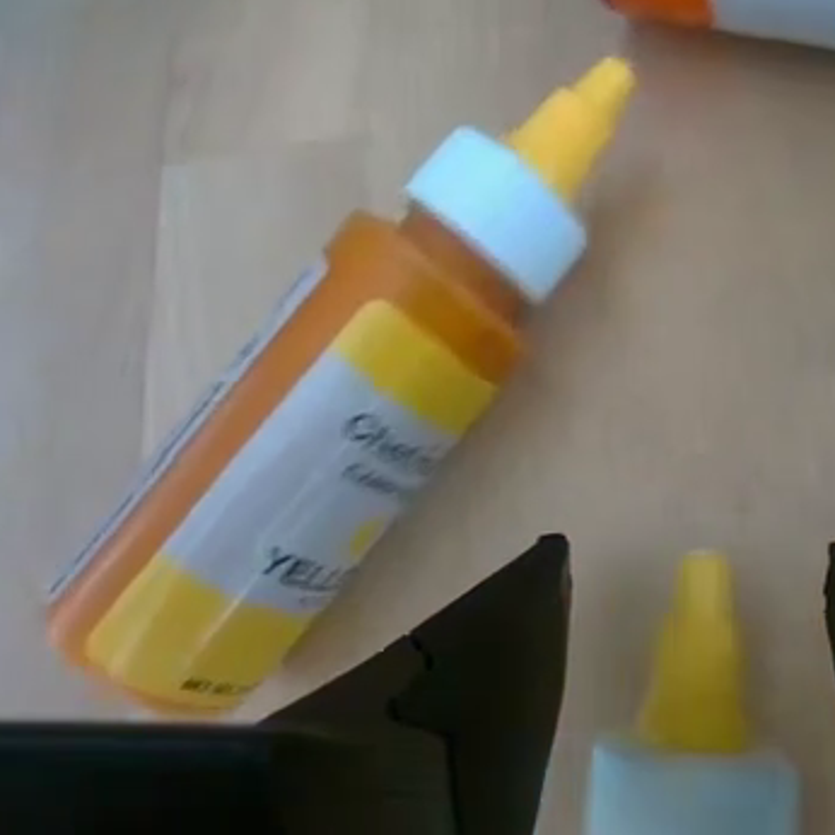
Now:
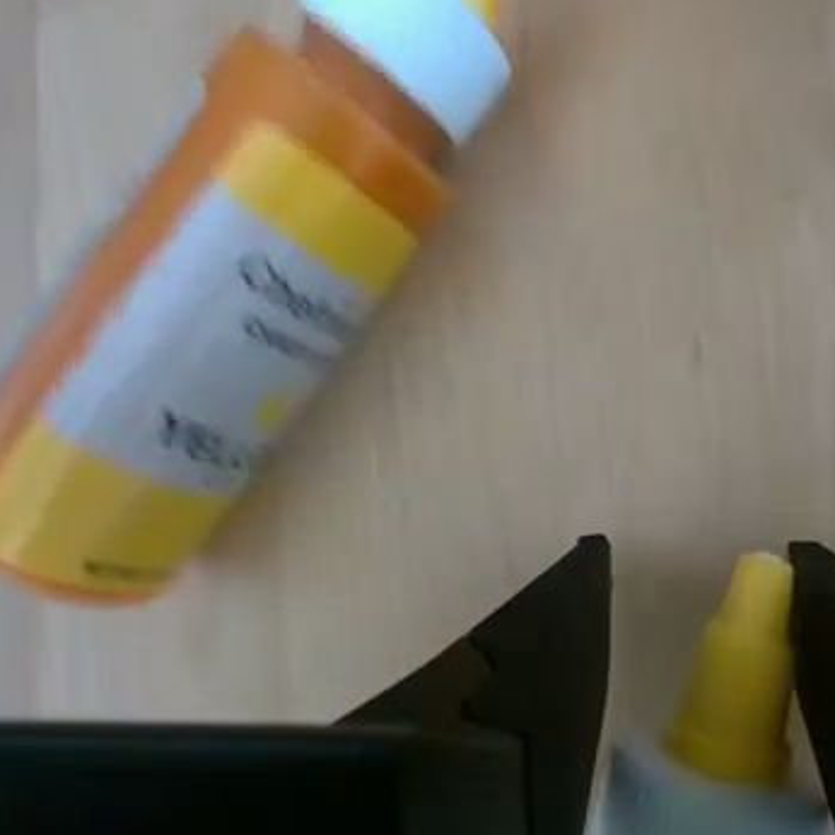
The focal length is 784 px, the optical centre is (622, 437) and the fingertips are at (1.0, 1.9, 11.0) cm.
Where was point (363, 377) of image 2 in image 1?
[438, 504]
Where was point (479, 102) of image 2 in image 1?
[555, 268]
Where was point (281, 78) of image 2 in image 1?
[386, 255]
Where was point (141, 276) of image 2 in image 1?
[256, 429]
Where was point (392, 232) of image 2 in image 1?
[476, 385]
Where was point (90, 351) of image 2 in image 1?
[206, 493]
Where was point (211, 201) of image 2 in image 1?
[322, 364]
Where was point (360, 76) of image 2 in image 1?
[454, 250]
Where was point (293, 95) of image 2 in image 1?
[396, 269]
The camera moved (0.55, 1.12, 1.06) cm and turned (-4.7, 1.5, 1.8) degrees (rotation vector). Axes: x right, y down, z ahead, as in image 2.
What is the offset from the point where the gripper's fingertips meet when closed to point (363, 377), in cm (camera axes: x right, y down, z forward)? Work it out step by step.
Match in image 1: (438, 504)
Lens distortion: small
Without the rotation = (438, 504) rotated by (4.7, -1.5, -1.8) degrees = (418, 446)
Shift in y = 446 - 377 = 69 px
Pixels from centre = 446 - 437 = 9 px
Depth = (focal length × move down - pixels from centre × move ahead) / shift = (784 × 1.12 - 9 × 1.06) / 69 = (878.08 - 9.54) / 69 = 868.54 / 69 = 12.6 cm
Right of the camera = (x - centre x) × depth / focal length = (363 - 622) × 12.6 / 784 = -4.2 cm
Down from the camera = (y - centre y) × depth / focal length = (377 - 437) × 12.6 / 784 = -1.0 cm
From the fingertips = (right, down, depth) - fingertips = (-4.2, -1.0, 12.6) - (1.0, 1.9, 11.0) = (-5.2, -2.9, 1.6) cm
Is that point where the fingertips would close? no
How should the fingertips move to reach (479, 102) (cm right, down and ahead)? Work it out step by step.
Match in image 1: (555, 268)
Lens distortion: small
Without the rotation = (555, 268) rotated by (4.7, -1.5, -1.8) degrees = (526, 201)
Shift in y = 201 - 102 = 99 px
Pixels from centre = 201 - 437 = -236 px
Depth = (focal length × move down - pixels from centre × move ahead) / shift = (784 × 1.12 - (-236) × 1.06) / 99 = (878.08 - (-250.16)) / 99 = 1128.24 / 99 = 11.4 cm
Right of the camera = (x - centre x) × depth / focal length = (479 - 622) × 11.4 / 784 = -2.1 cm
Down from the camera = (y - centre y) × depth / focal length = (102 - 437) × 11.4 / 784 = -4.9 cm
From the fingertips = (right, down, depth) - fingertips = (-2.1, -4.9, 11.4) - (1.0, 1.9, 11.0) = (-3.1, -6.8, 0.4) cm
Is that point where the fingertips would close? no
